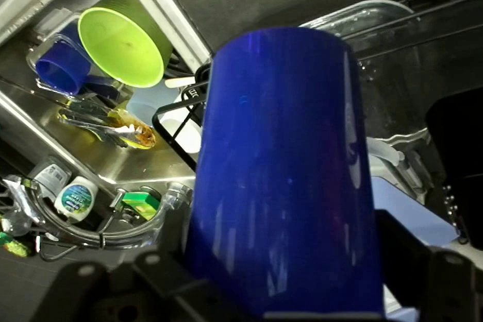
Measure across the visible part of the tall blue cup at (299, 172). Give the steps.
Physical size: about 6.3 cm
Opposite edges: (196, 177), (368, 170)
Size in pixels = sqrt((368 - 196)^2 + (177 - 170)^2) = 172 px
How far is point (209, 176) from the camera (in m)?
0.14
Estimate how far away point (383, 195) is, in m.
0.29
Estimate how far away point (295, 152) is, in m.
0.13
